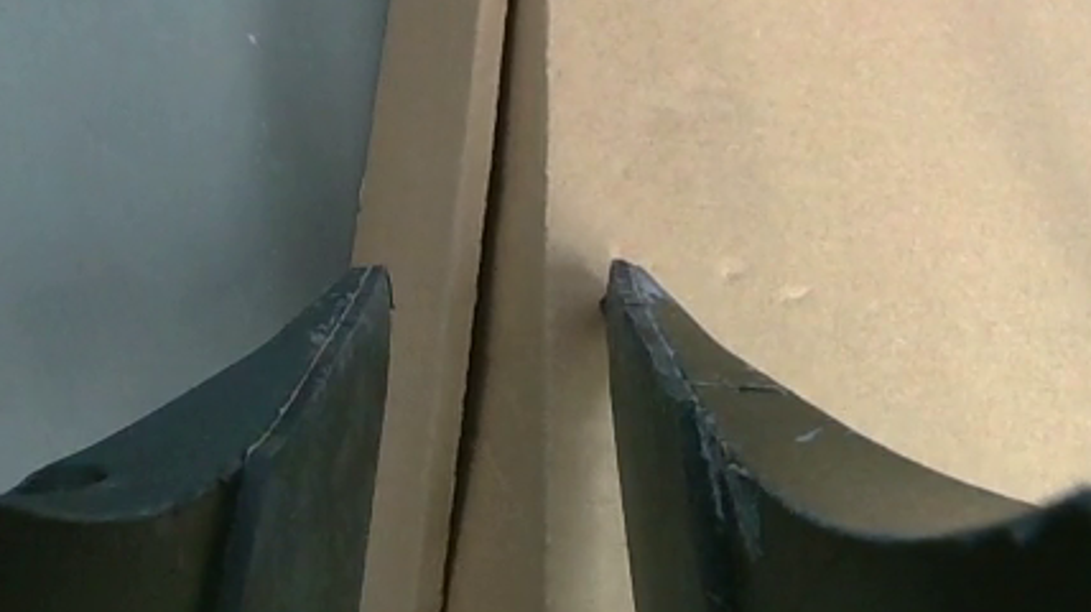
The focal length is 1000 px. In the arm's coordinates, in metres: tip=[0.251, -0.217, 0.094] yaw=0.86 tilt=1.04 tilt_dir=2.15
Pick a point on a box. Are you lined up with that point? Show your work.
Box: pixel (918, 85)
Spot straight below the gripper: (470, 289)
Offset right in the image: about 0.086 m
Offset up in the image: about 0.037 m
Image right, in the arm's axes = (cos(yaw), sin(yaw)) = (cos(0.86), sin(0.86)) = (0.652, 0.758)
Image up, in the arm's axes = (-sin(yaw), cos(yaw)) = (-0.758, 0.652)
Move = offset right * image right + offset up * image up = 0.086 * (0.652, 0.758) + 0.037 * (-0.758, 0.652) = (0.028, 0.089) m
New position = tip + move = (0.251, -0.217) + (0.028, 0.089) = (0.279, -0.128) m
Length of the move = sqrt(0.028^2 + 0.089^2) = 0.093 m
Lined up (within 0.02 m)? 0.093 >= 0.02, so no
